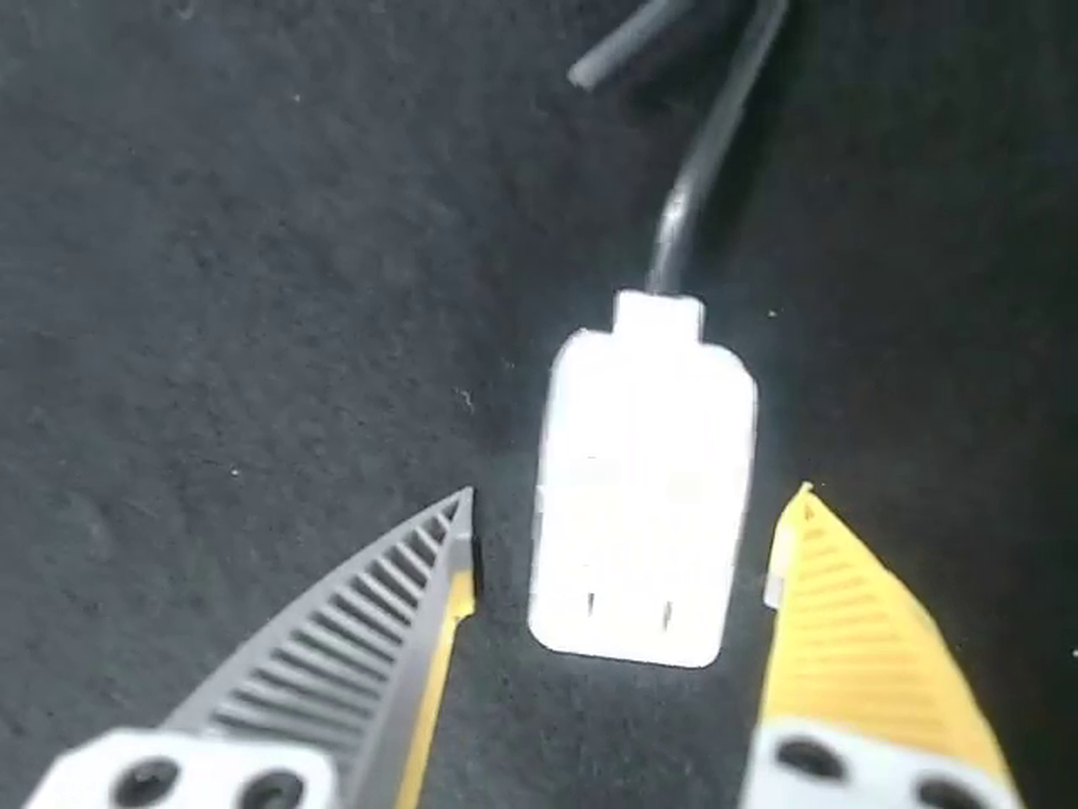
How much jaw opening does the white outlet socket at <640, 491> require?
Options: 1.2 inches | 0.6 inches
1.2 inches
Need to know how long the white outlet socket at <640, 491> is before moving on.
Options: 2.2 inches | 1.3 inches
2.2 inches
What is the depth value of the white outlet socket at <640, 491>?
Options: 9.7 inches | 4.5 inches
4.5 inches
